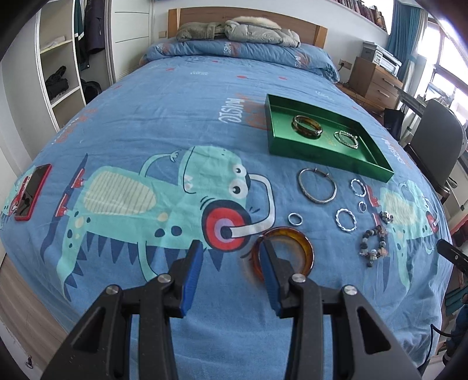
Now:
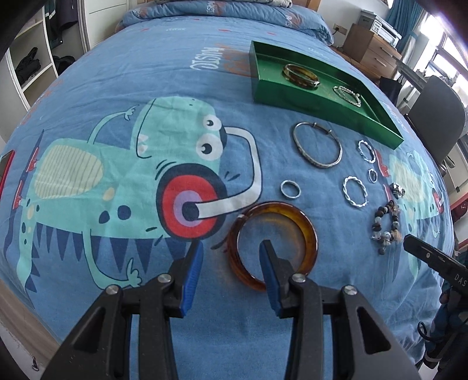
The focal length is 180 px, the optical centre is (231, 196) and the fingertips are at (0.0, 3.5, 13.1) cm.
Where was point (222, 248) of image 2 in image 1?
[248, 257]
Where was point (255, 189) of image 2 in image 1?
[270, 219]
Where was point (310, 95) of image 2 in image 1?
[313, 147]
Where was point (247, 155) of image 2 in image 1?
[265, 195]
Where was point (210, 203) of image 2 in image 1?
[240, 227]
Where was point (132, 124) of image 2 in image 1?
[177, 165]
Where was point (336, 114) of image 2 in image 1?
[334, 159]
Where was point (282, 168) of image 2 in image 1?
[289, 204]
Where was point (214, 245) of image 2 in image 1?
[243, 255]
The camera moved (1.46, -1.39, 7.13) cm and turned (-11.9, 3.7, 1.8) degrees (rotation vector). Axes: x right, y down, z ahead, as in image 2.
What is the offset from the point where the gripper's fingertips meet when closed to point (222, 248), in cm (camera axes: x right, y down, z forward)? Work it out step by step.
Same point in image 1: (248, 257)
Lens distortion: small
Without the rotation = (248, 257) rotated by (11.9, -3.7, -1.8) degrees = (237, 217)
Parallax in y = 217 - 248 = -31 px
Pixels from centre = 217 - 196 = 21 px
Depth = (focal length * move down - pixels from centre * move ahead) / parallax = (180 * (-1.39) - 21 * 7.13) / (-31) = (-250.2 - 149.73) / (-31) = -399.93 / (-31) = 12.9 cm
Right of the camera = (x - centre x) * depth / focal length = (222 - 231) * 12.9 / 180 = -0.6 cm
Down from the camera = (y - centre y) * depth / focal length = (248 - 196) * 12.9 / 180 = 3.7 cm
From the fingertips = (right, down, depth) - fingertips = (-0.6, 3.7, 12.9) - (0.0, 3.5, 13.1) = (-0.6, 0.2, -0.2) cm
Between the fingers? yes
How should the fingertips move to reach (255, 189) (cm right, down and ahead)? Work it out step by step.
Same point in image 1: (270, 219)
Lens distortion: small
Without the rotation = (270, 219) rotated by (11.9, -3.7, -1.8) degrees = (258, 180)
Parallax in y = 180 - 189 = -9 px, too small to triangulate
Estimated depth ~ 16.3 cm
Right of the camera = (x - centre x) * depth / focal length = (255 - 231) * 16.3 / 180 = 2.2 cm
Down from the camera = (y - centre y) * depth / focal length = (189 - 196) * 16.3 / 180 = -0.6 cm
From the fingertips = (right, down, depth) - fingertips = (2.2, -0.6, 16.3) - (0.0, 3.5, 13.1) = (2.2, -4.1, 3.2) cm
Between the fingers? no
